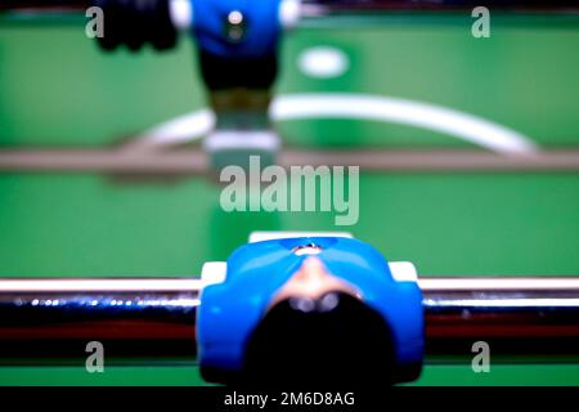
> Estimate how far from the lens the blue plastic player figure near [309, 317] is.
About 14.0 centimeters
